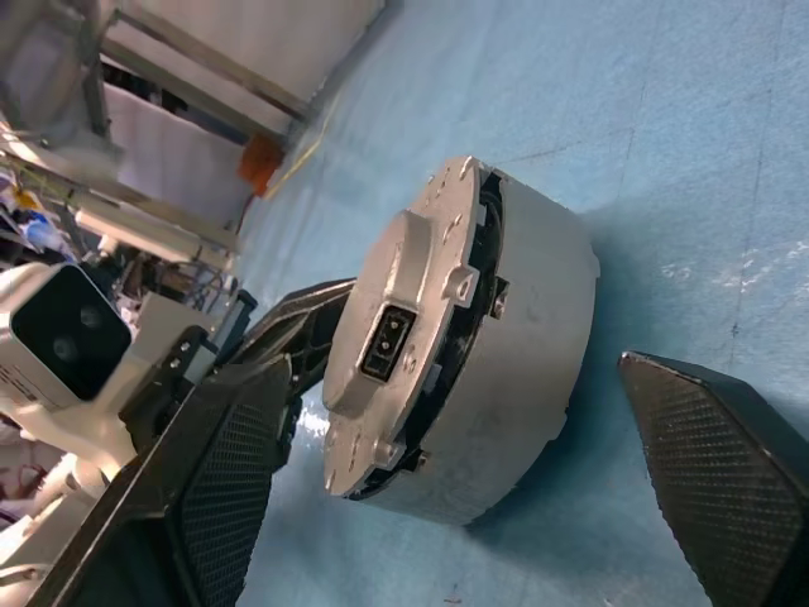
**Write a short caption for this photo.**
A robot gripper reaches toward a silver metal part on a blue work surface.

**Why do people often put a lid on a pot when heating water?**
A lid traps heat and steam, so the water boils sooner and uses less energy.

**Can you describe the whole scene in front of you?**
A round, silver metal part with a black connector on its face sits on a worn blue surface, between your black textured gripper fingers. Another robot arm, white and black, is at the left. Behind it is a cluttered, blurry workspace with metal framing and cables.

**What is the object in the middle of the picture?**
A round silver metal housing

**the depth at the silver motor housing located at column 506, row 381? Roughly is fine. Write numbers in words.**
eleven centimetres

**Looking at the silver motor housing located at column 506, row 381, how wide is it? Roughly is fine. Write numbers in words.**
six centimetres

